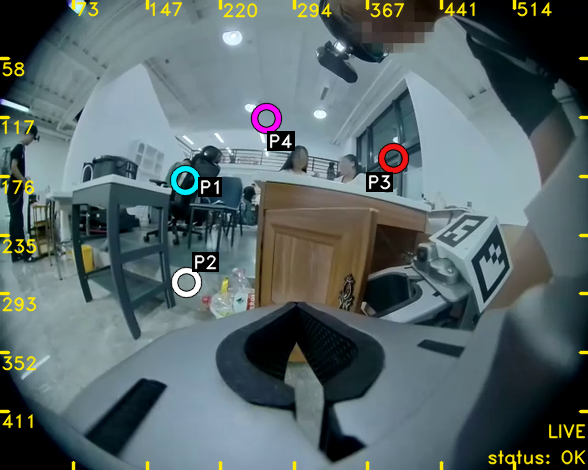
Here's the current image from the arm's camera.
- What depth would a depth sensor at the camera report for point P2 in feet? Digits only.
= 2.4
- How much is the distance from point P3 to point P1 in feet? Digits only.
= 15.5
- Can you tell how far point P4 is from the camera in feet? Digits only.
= 16.2
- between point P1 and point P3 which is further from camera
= point P3
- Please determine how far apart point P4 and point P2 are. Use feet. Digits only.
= 22.4
